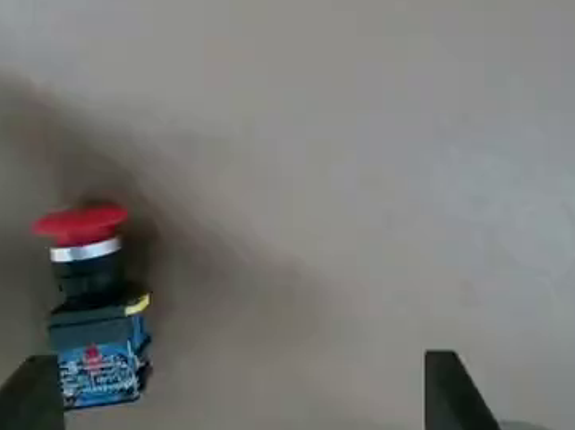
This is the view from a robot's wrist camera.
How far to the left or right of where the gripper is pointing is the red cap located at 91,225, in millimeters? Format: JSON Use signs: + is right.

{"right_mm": -69}

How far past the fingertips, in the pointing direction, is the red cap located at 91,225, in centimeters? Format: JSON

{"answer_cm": 9.5}

